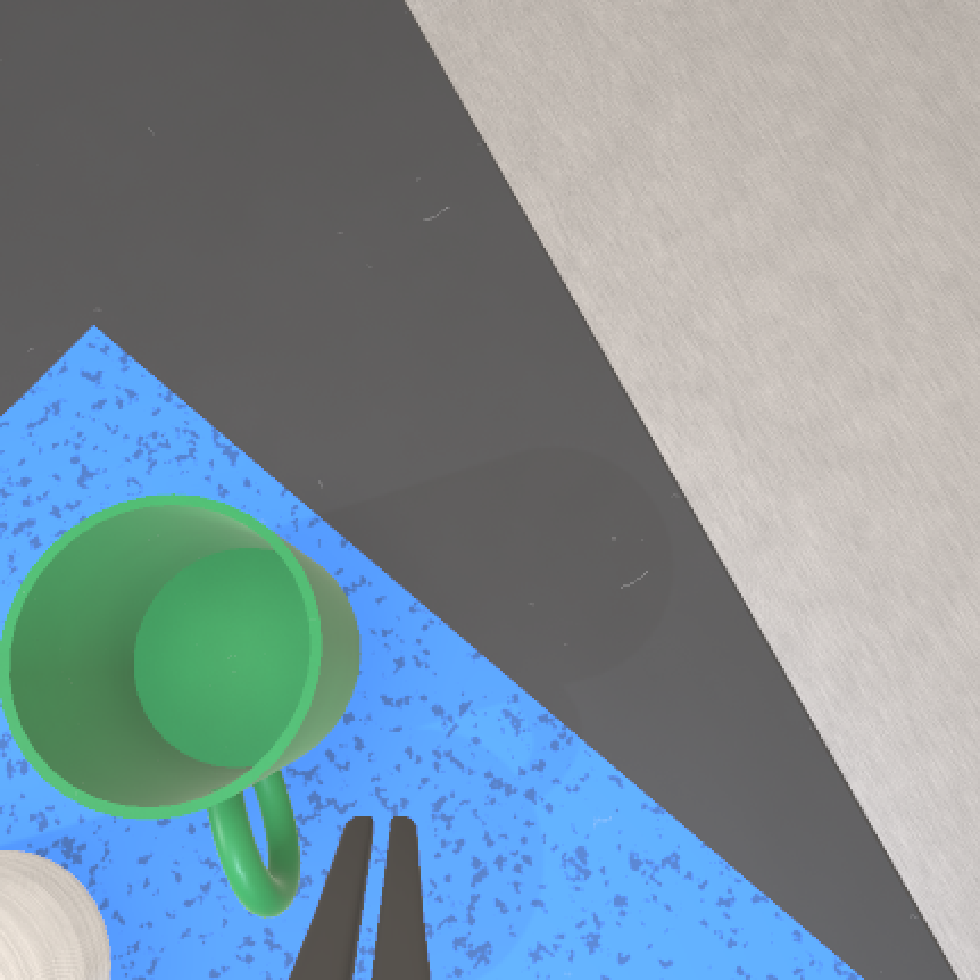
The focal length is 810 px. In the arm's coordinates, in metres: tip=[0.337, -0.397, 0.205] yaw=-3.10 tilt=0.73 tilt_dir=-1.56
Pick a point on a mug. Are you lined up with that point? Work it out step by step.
Mug: pixel (180, 674)
Where the gripper would land if it went straight down: (426, 733)
Offset right in the picture ≈ -0.088 m
Offset up in the picture ≈ 0.021 m
Picture right, in the arm's axes = (cos(yaw), sin(yaw)) = (cos(-3.10), sin(-3.10)) = (-0.999, -0.042)
Picture up, in the arm's axes = (-sin(yaw), cos(yaw)) = (0.042, -0.999)
Move = offset right × picture right + offset up × picture up = -0.088 × (-0.999, -0.042) + 0.021 × (0.042, -0.999) = (0.089, -0.017) m
Target = tip + move = (0.337, -0.397) + (0.089, -0.017) = (0.426, -0.414) m
Length of the move = √(0.089² + (-0.017)²) = 0.091 m
Lined up (within 0.02 m)? 0.091 ≥ 0.02, so no
